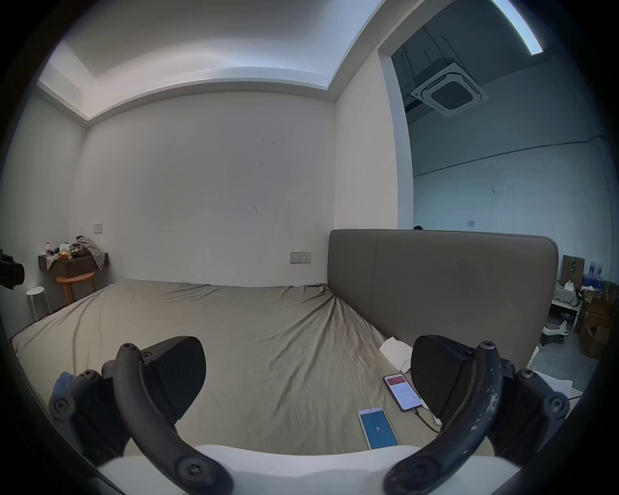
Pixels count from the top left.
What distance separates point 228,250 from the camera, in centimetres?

about 141.9 cm

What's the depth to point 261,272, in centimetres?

about 149.8 cm

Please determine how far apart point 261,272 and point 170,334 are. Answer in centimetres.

about 93.0 cm

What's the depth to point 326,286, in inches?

about 63.4 in

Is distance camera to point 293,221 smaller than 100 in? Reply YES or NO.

YES

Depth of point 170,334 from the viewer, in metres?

about 0.618 m

